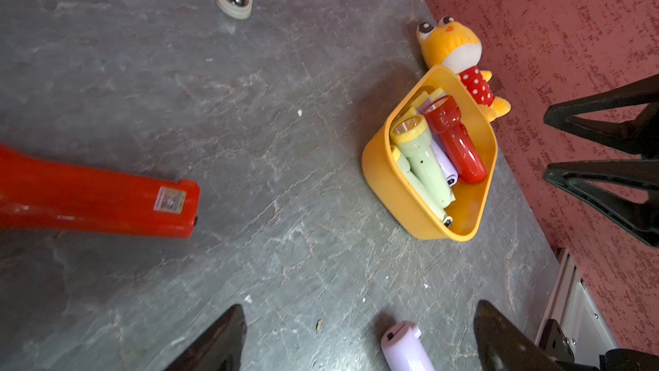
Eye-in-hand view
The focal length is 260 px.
Q1. How far must the fingertips go to be at the red flashlight @ [95, 196]? [inches]
A1. 6.6

Q2. fingers -> the lilac flashlight @ [409, 362]: lateral, vertical, depth? [inches]
A2. 1.8 to the right; 6.5 down; 2.9 forward

